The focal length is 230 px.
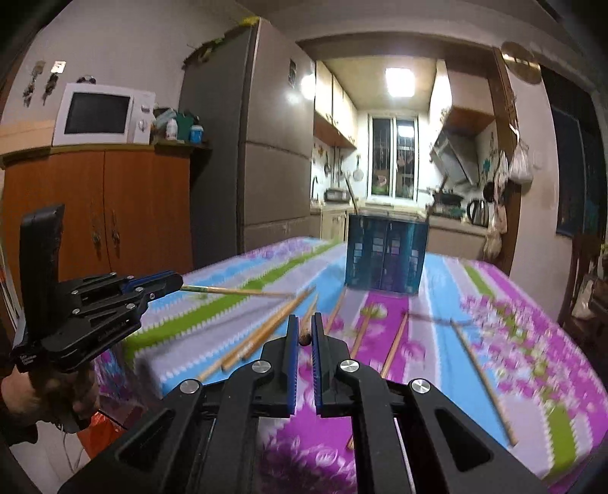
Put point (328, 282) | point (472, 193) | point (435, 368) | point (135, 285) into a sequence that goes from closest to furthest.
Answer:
1. point (135, 285)
2. point (435, 368)
3. point (328, 282)
4. point (472, 193)

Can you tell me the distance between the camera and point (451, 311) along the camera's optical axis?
32.4 centimetres

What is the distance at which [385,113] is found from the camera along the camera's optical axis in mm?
2938

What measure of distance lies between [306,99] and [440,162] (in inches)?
95.50

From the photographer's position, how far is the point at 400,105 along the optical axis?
2.617 metres

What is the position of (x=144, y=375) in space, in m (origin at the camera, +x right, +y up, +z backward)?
(-0.162, -0.119, -0.176)

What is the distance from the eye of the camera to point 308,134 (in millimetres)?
1200

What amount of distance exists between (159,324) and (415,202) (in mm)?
3578

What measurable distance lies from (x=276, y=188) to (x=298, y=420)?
100.4cm

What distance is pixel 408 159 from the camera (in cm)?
308.5

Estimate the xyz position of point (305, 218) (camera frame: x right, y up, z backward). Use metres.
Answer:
(0.018, 0.233, -1.337)

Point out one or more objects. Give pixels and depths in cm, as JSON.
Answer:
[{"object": "striped floral tablecloth", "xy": [494, 331], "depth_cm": 25.0}, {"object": "blue slotted utensil holder", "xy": [386, 255], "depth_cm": 39.0}]

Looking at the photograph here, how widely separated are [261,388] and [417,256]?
37.7 centimetres

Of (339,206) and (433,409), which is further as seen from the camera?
(339,206)

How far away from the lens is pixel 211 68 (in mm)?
845

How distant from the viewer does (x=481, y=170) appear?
1.544 m

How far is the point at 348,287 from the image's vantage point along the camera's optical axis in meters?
0.430

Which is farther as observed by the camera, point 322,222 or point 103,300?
point 322,222
